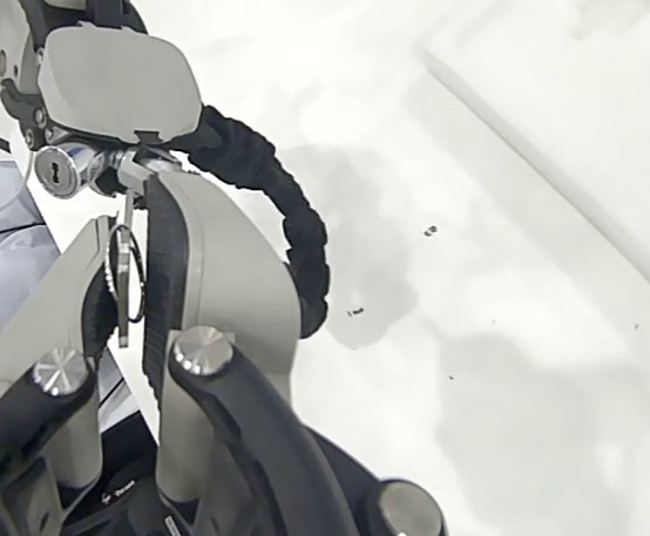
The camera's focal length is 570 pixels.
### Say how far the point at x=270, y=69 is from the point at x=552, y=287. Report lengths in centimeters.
30.1

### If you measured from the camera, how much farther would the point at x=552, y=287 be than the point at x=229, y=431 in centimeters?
34.5

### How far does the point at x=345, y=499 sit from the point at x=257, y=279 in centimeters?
4.2

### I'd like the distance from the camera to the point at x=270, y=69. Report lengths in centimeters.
53.4

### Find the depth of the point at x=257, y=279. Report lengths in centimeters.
10.8

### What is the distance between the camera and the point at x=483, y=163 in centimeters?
45.6

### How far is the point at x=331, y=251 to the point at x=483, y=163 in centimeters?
13.0

